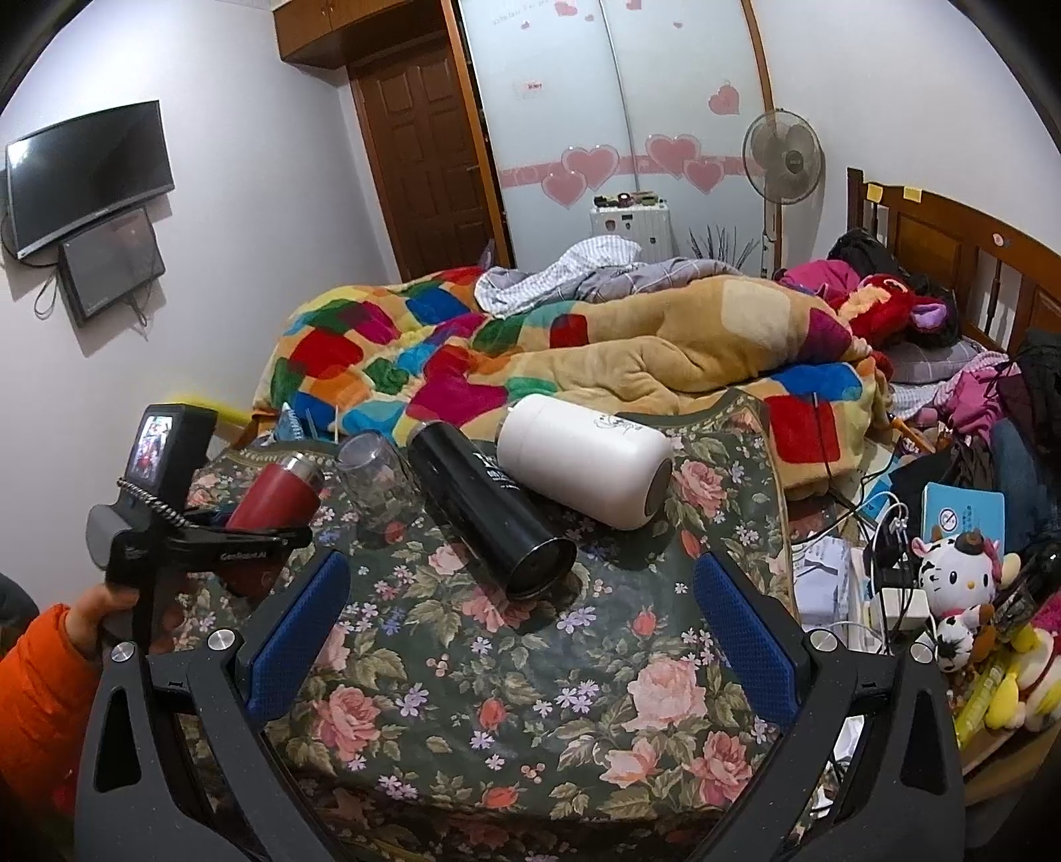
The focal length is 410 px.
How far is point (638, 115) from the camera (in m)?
1.50
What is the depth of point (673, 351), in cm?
62.6
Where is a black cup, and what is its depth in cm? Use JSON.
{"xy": [491, 506], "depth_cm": 30.5}
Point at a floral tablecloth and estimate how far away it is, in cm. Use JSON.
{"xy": [517, 676], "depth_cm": 25.6}
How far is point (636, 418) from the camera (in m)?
0.56
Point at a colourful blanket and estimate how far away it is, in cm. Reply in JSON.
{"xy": [530, 352], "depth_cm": 81.8}
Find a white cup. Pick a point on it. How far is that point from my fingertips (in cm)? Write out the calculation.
Where the fingertips would meet: at (519, 551), depth: about 12.9 cm
White cup: at (584, 460), depth: about 30.4 cm
Forward = object depth - fingertip depth = 30.4 - 12.9 = 17.5 cm
Right of the fingertips: about 5.0 cm
Down from the fingertips: about -2.0 cm
Distance = sqrt(forward^2 + right^2 + down^2) = sqrt(17.5^2 + 5.0^2 + (-2.0)^2) = 18.3 cm
